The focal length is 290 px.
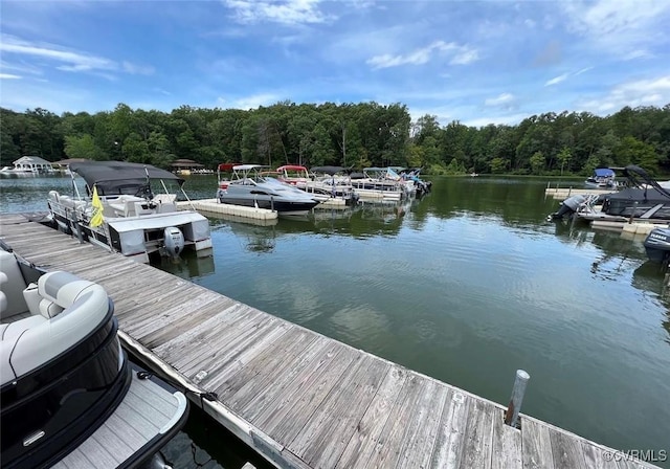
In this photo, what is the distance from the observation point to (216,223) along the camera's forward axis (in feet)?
47.5

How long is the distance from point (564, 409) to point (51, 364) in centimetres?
540

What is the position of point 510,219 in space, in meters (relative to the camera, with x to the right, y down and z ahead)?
(9.94, -0.86, 16.16)

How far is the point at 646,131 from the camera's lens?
5447cm

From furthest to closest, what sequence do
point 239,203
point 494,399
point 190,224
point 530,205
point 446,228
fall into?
1. point 530,205
2. point 239,203
3. point 446,228
4. point 190,224
5. point 494,399

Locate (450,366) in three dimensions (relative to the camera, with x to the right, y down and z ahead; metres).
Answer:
(1.78, 2.04, 4.39)

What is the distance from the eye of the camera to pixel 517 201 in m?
23.6

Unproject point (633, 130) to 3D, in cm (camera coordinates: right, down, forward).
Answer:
(5795, -2020, 5528)

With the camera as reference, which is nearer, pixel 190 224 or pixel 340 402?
pixel 340 402

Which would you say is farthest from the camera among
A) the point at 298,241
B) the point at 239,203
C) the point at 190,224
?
the point at 239,203

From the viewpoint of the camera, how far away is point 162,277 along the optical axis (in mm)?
5820

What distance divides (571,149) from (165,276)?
7162cm

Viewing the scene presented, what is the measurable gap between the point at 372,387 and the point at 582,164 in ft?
239

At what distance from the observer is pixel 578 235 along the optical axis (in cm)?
1306

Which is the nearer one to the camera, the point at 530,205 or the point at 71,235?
the point at 71,235

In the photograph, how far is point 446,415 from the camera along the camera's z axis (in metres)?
2.72

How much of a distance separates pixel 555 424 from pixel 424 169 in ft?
200

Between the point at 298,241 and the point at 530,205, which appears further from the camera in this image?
the point at 530,205

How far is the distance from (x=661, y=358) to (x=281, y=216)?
1446cm

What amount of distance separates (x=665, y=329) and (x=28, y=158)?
72815 millimetres

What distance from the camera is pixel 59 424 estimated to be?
2107mm

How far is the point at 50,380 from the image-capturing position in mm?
2025

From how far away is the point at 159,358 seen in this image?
11.3 ft
